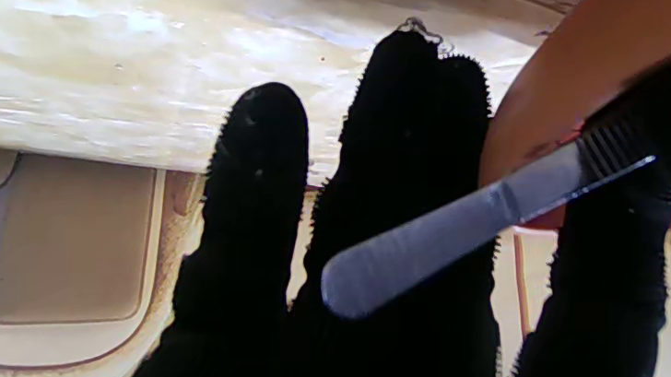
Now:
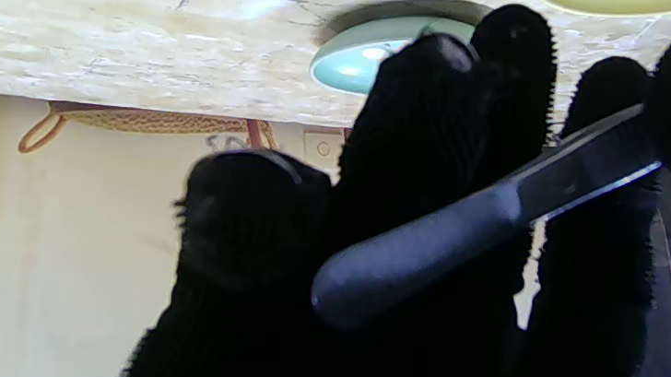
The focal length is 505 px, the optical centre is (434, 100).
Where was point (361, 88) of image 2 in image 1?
hidden
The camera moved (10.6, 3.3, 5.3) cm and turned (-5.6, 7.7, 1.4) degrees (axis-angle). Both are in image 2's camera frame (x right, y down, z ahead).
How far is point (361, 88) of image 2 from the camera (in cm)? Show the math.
Match in image 1: hidden, so can't triangulate
Depth: about 29.0 cm
